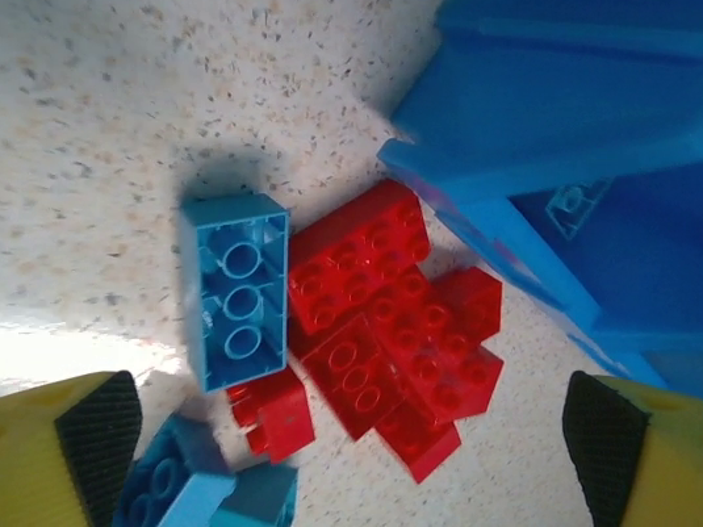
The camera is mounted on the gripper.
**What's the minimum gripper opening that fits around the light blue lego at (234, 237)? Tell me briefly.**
3 centimetres, roughly.

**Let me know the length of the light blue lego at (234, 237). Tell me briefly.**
7 centimetres, roughly.

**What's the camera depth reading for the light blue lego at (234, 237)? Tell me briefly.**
16 centimetres.

